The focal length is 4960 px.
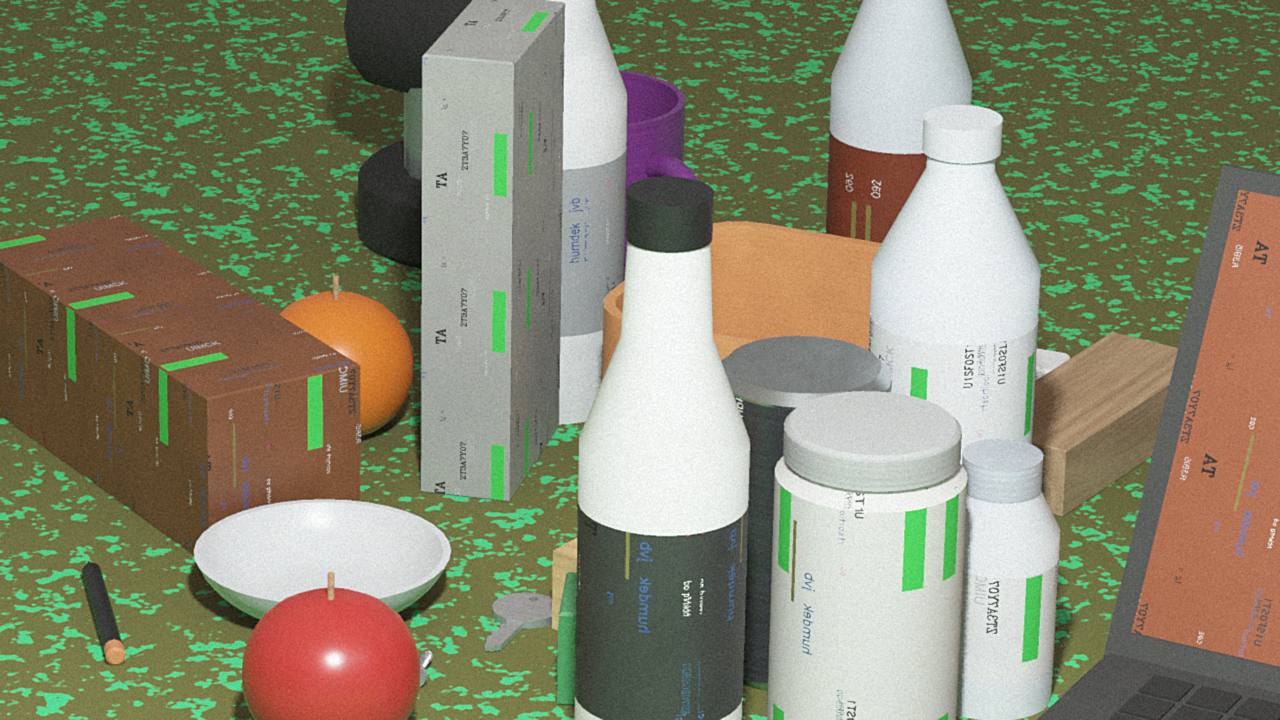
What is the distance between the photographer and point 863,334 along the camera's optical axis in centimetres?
210.8

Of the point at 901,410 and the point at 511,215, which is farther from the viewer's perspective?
the point at 511,215

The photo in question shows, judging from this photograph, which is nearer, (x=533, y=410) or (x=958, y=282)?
(x=958, y=282)

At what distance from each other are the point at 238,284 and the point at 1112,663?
0.547 metres

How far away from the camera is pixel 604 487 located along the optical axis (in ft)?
5.651

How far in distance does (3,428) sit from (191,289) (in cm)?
11.1

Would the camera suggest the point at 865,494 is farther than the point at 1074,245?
No

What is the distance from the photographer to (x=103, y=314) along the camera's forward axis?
2020 millimetres

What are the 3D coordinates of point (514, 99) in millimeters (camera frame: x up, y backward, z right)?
(103, -1968, -50)

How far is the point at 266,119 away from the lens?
2.468 meters

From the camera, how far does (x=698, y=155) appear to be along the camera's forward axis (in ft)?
7.974

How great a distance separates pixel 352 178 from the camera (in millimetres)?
2390

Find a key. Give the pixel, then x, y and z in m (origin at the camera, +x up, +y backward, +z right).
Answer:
(518, 616), at (-0.099, -1.921, -0.047)

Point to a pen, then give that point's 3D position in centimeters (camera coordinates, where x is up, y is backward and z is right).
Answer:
(103,614), at (-9.8, -190.6, -20.6)

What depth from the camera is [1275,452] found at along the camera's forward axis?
186.6cm

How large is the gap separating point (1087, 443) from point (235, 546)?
13.95 inches

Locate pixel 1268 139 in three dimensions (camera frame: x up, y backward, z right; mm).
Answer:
(110, -2469, 313)

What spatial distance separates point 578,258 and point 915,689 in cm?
35.9

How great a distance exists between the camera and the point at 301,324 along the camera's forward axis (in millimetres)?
2063
